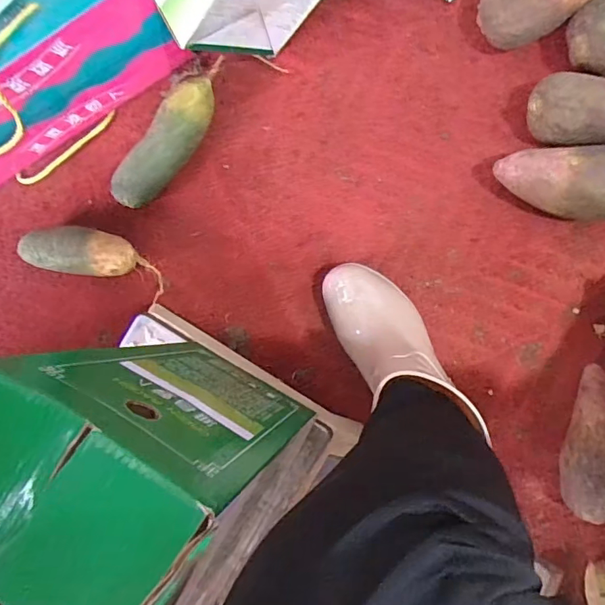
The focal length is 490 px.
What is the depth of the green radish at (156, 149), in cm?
57.5
